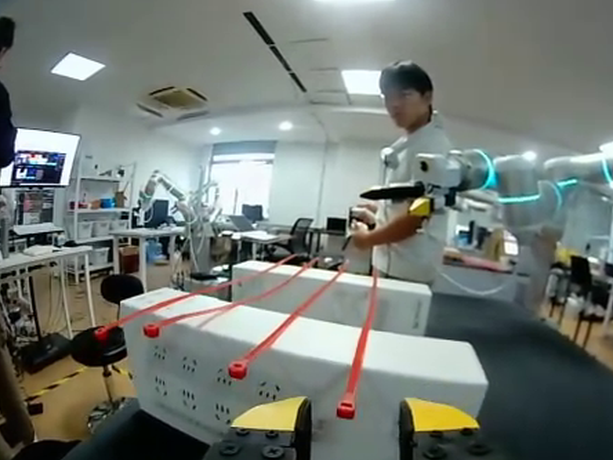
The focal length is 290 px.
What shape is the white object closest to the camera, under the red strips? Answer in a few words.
A long rectangular box
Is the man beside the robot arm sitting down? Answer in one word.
No
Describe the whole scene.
A gripper with yellow-tipped jaws faces two long white boxes on a dark surface, with four red zip-tie-like strips lying across them. A dark-haired man in a light top stands behind the boxes, next to a white robot arm with glowing blue-green rings. The bright room around them has desks, chairs, shelves, a large screen and more robot arms.
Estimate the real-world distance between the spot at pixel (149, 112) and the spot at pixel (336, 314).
4.90 m.
